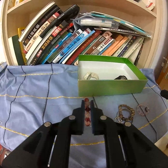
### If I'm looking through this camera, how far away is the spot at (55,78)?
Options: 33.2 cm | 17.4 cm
33.2 cm

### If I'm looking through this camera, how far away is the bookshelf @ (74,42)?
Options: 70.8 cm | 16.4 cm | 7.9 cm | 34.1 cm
34.1 cm

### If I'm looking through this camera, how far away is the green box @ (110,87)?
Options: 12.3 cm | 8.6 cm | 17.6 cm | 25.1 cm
25.1 cm

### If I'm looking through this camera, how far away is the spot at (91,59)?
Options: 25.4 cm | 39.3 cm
39.3 cm

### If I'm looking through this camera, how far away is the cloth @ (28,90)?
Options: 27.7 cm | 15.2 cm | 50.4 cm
27.7 cm

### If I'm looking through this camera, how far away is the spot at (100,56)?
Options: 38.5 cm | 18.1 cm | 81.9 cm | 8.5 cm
38.5 cm

